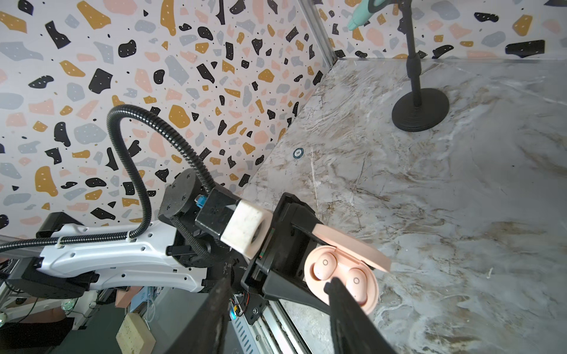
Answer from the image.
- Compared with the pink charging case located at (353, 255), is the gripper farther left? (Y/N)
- Y
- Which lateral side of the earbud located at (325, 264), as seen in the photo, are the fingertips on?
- left
